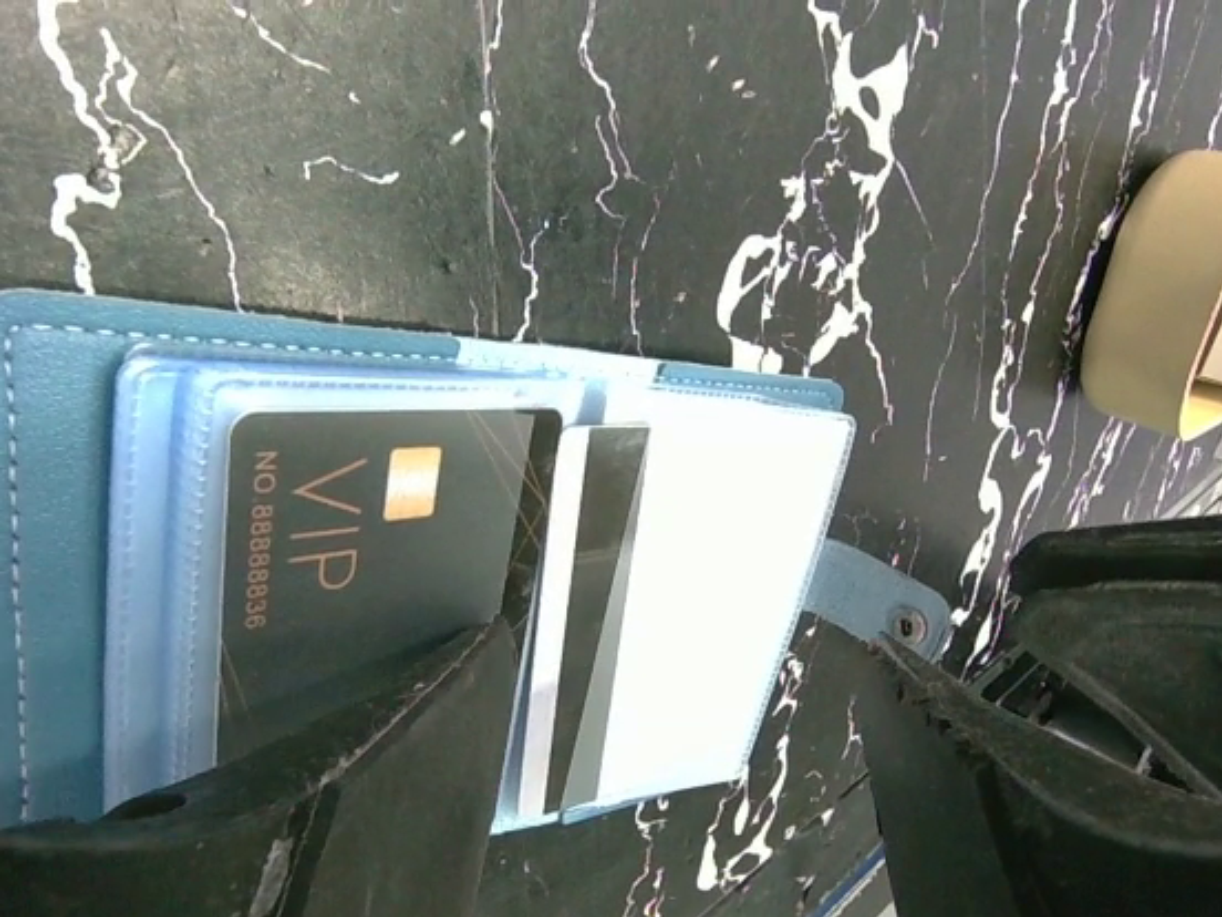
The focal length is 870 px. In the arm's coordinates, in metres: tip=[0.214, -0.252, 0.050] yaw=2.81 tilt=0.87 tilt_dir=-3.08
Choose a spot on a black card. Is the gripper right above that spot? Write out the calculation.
Black card: at (386, 530)
Spot straight below the gripper: (592, 593)
Offset right in the image ≈ -0.036 m
Offset up in the image ≈ 0.031 m
Image right, in the arm's axes = (cos(yaw), sin(yaw)) = (cos(2.81), sin(2.81)) = (-0.946, 0.326)
Image up, in the arm's axes = (-sin(yaw), cos(yaw)) = (-0.326, -0.946)
Move = offset right · image right + offset up · image up = -0.036 · (-0.946, 0.326) + 0.031 · (-0.326, -0.946) = (0.024, -0.041) m
New position = tip + move = (0.214, -0.252) + (0.024, -0.041) = (0.238, -0.293) m
Length of the move = √(0.024² + (-0.041)²) = 0.048 m
Lined up (within 0.02 m)? 0.048 ≥ 0.02, so no
